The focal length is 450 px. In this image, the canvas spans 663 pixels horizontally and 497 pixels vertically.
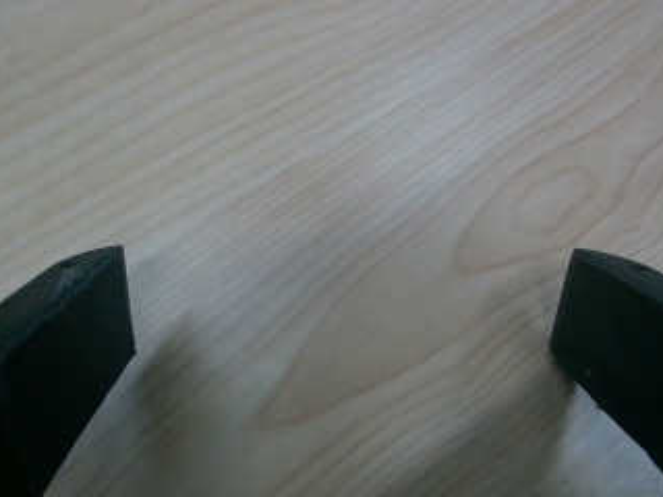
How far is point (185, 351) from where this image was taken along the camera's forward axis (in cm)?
10.2

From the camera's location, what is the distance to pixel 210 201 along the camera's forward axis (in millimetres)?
118

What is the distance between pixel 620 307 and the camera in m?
0.076

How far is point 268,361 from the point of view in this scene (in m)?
0.101

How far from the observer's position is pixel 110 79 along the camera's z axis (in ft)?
0.453

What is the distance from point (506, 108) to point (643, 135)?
36 millimetres

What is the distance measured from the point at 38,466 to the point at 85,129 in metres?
0.101

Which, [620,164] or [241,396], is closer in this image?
[241,396]

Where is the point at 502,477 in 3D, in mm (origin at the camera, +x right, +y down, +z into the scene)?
(34, 45, 91)

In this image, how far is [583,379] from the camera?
8.7cm

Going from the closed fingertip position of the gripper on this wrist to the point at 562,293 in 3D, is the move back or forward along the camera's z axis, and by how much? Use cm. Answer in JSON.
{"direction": "back", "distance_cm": 2.6}

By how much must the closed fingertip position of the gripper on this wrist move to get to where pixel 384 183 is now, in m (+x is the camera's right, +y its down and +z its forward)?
(0.012, -0.025, 0.007)

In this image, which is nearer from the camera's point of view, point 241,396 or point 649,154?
point 241,396

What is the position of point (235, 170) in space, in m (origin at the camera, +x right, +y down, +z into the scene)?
(-0.027, -0.021, 0.123)

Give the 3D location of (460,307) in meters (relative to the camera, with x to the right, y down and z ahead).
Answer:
(0.030, 0.014, 0.106)

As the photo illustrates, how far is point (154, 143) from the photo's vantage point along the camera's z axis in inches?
4.99

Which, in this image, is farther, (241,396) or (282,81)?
(282,81)

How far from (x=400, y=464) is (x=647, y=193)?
3.59 inches

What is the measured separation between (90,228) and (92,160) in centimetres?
2.3

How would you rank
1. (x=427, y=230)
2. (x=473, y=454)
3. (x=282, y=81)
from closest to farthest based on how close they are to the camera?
1. (x=473, y=454)
2. (x=427, y=230)
3. (x=282, y=81)

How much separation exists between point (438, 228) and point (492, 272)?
0.016 metres

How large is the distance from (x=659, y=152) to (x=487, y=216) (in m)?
0.051

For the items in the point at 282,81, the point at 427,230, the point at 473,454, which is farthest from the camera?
the point at 282,81

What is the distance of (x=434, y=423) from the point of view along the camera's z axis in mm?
95

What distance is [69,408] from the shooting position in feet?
0.221

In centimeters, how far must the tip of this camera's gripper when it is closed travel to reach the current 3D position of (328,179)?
2.7

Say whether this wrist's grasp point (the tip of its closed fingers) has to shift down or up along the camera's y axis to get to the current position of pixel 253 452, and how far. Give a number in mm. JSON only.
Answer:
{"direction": "down", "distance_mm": 35}
